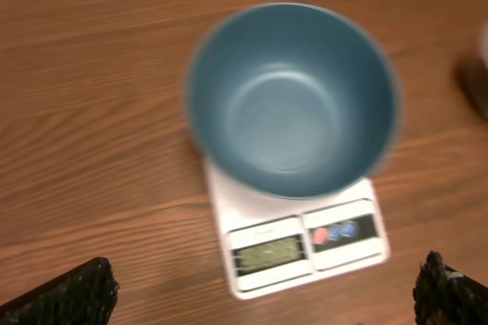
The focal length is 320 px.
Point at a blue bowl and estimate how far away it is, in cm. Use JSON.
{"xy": [293, 92], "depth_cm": 32.0}
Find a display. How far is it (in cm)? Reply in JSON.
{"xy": [267, 255], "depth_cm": 29.2}
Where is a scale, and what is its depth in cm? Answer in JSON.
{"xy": [295, 241], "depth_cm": 29.7}
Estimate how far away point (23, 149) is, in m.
0.315
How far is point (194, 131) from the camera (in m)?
0.229
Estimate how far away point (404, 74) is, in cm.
38.6
